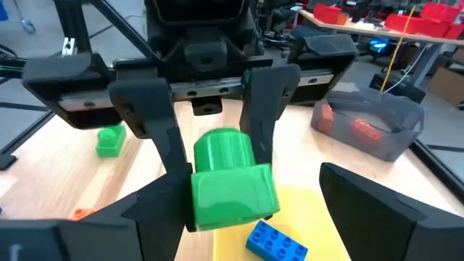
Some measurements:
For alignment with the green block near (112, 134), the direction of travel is left.
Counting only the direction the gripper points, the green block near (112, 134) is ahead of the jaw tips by 24.3cm.
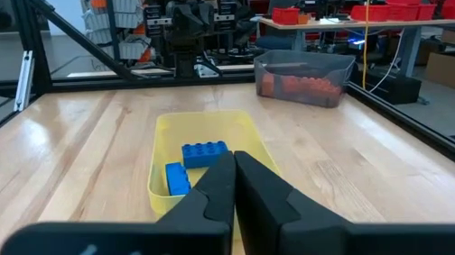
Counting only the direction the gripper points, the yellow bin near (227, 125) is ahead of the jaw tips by 29.1cm.
